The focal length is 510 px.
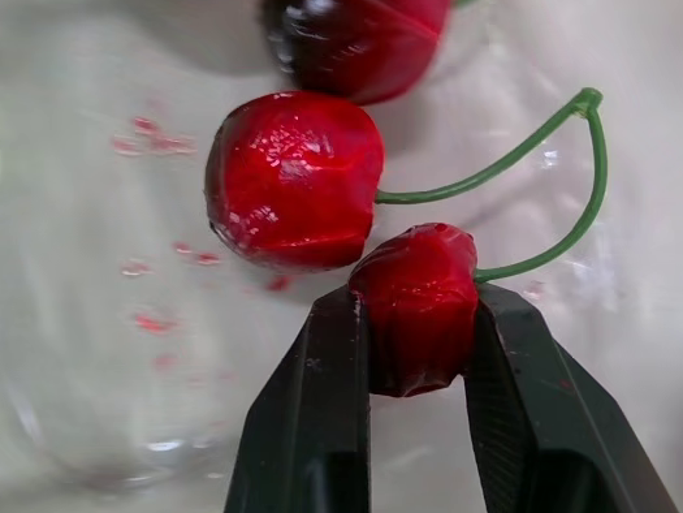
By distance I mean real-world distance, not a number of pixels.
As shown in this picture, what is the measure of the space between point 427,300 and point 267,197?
1.15 inches

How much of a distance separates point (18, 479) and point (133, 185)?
6.2 cm

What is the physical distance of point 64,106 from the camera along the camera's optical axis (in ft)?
0.32

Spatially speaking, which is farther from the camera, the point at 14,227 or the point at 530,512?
the point at 14,227

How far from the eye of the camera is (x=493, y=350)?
2.85 inches

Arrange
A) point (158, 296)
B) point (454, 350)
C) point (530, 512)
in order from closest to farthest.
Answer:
point (530, 512)
point (454, 350)
point (158, 296)

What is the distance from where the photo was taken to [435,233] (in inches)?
3.33

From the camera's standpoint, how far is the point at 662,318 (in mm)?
110

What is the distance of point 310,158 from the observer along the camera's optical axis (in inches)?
3.10

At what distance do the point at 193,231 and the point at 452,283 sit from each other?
0.172 feet

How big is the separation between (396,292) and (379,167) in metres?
0.02

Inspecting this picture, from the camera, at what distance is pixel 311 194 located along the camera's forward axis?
79 mm

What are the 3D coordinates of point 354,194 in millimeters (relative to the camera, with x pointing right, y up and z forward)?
(2, 10, 81)

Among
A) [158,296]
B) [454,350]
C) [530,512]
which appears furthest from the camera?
[158,296]

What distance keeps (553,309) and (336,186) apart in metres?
0.06

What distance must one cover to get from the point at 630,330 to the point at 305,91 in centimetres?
8.6

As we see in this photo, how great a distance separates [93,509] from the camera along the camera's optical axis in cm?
10.5

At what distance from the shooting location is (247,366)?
10.7 cm

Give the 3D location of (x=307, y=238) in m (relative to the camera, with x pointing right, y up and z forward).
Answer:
(-0.005, 0.003, 0.081)

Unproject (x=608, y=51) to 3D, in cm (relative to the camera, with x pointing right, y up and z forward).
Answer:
(5.4, 4.2, 10.1)

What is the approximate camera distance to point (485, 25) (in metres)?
0.10

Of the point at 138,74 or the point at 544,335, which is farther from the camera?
the point at 138,74
